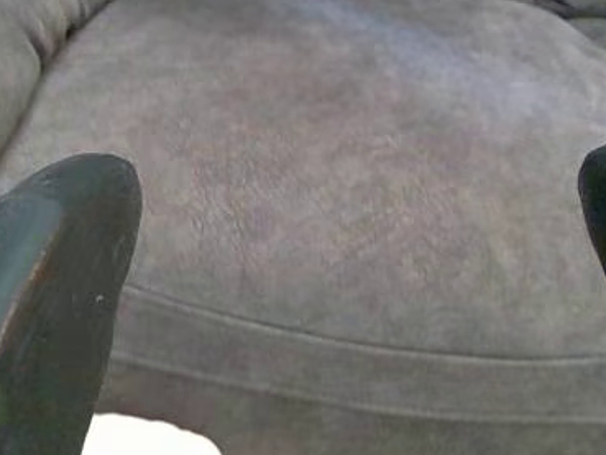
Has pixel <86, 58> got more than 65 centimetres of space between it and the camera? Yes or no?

No.

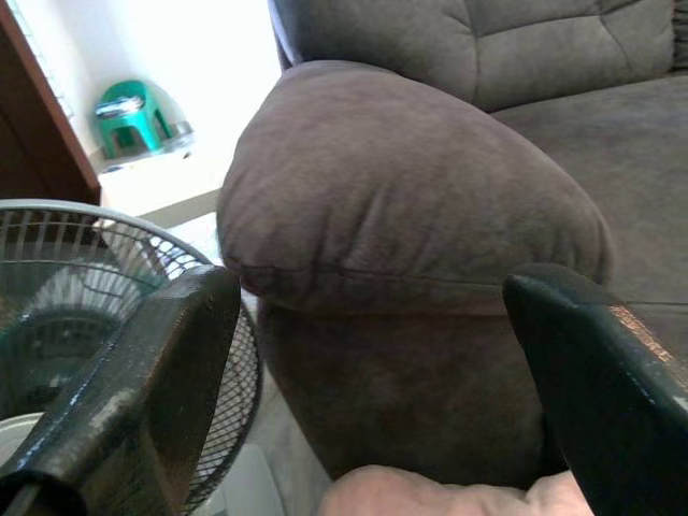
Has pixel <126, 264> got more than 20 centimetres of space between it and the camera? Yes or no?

Yes.

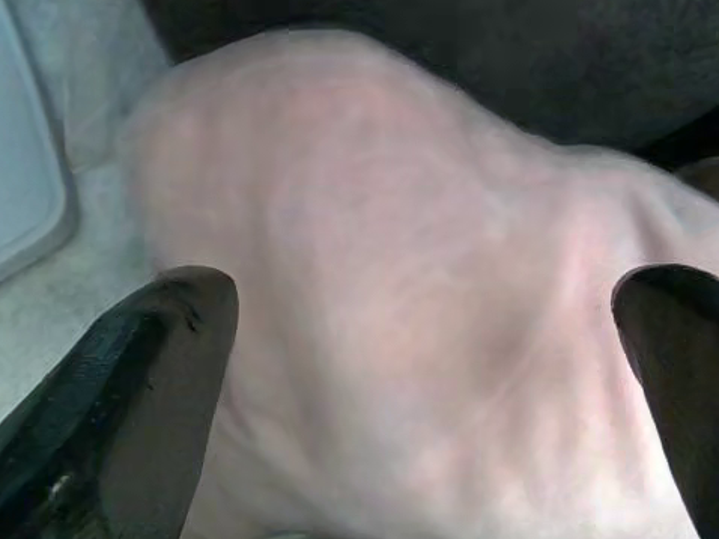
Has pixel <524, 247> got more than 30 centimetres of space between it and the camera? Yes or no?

No.

